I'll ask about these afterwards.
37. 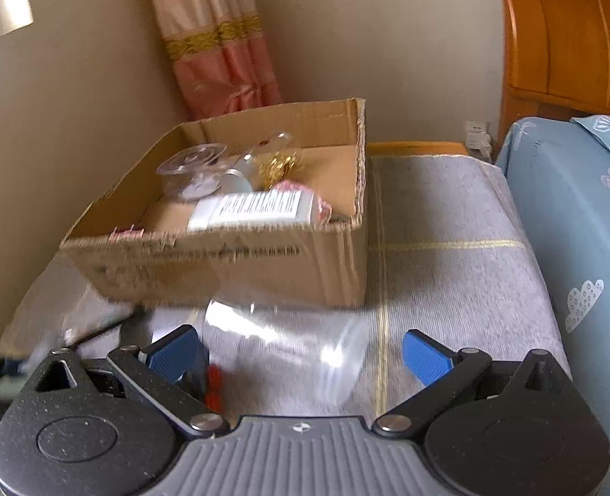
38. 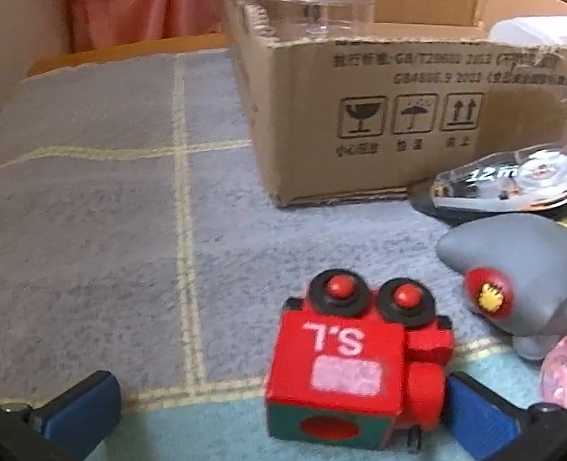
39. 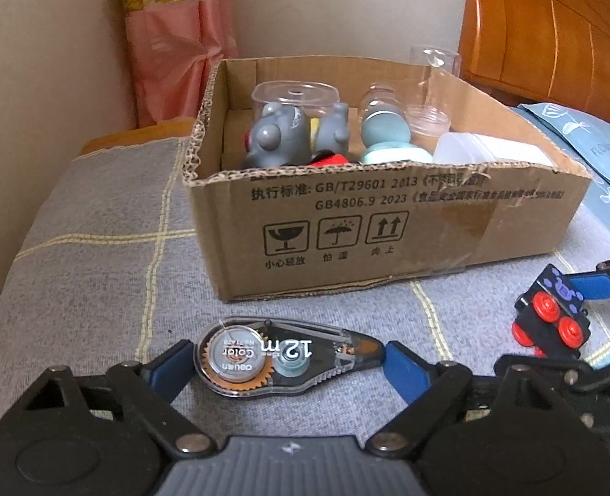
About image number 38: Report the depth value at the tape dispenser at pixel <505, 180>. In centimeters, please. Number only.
18.1
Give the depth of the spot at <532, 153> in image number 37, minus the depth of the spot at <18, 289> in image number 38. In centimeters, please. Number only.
43.0
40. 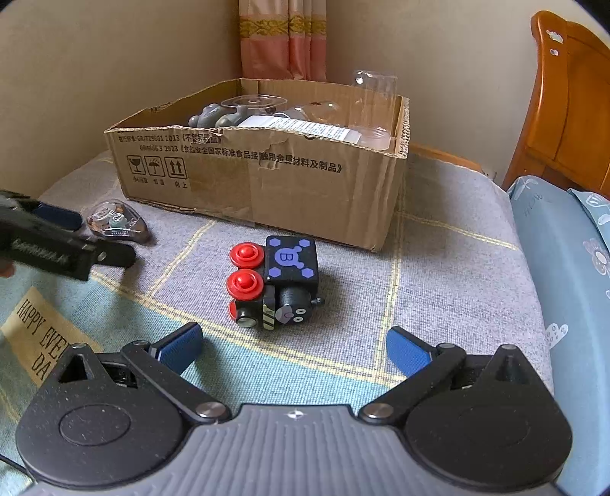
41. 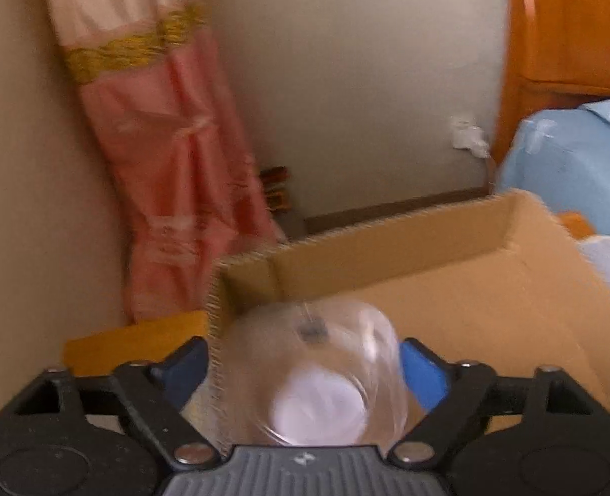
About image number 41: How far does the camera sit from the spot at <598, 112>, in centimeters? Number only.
68.0
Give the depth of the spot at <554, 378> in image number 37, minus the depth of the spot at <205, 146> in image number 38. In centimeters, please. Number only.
-19.5
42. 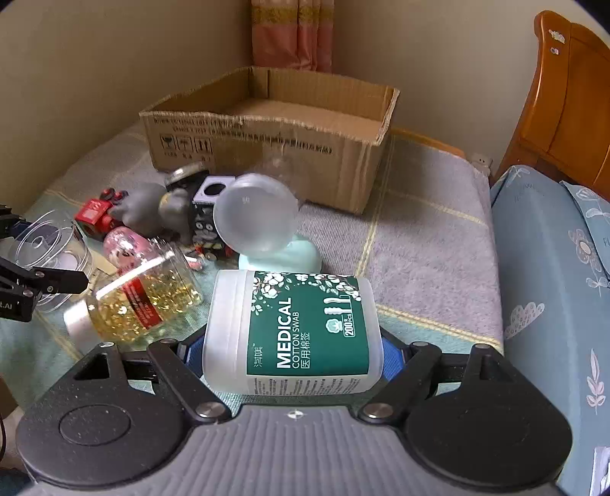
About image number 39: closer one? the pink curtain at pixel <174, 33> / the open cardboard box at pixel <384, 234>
open cardboard box
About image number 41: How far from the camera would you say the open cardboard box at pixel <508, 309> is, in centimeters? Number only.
25.8
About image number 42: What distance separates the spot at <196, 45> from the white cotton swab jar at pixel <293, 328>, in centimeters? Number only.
71.8
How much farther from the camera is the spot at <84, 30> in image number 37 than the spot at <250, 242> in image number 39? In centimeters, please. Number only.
24.7
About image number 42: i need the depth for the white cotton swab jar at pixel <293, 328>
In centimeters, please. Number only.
11.1
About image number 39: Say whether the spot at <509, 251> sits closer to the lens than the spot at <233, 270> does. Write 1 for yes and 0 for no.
0
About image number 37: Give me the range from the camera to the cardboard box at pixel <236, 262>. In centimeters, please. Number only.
19.8
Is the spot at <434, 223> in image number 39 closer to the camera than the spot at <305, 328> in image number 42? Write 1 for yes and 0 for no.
0
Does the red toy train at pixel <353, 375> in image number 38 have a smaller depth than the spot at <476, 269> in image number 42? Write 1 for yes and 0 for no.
1
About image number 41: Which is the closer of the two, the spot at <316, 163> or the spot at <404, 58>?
spot at <404, 58>
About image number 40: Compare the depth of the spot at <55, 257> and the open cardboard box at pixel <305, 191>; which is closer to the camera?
spot at <55, 257>
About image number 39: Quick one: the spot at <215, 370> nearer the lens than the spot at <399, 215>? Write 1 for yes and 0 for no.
1
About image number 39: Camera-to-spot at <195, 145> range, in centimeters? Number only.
13.9
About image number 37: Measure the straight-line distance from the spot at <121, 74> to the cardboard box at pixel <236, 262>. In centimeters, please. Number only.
60.8
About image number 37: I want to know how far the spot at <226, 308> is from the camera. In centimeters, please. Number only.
23.5
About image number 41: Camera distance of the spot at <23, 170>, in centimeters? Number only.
34.0
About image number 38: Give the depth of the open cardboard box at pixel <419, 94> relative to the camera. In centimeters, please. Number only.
19.4
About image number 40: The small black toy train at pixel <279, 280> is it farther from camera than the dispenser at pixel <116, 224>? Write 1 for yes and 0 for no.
0
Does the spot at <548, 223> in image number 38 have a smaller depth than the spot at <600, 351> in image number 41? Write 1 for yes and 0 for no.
1
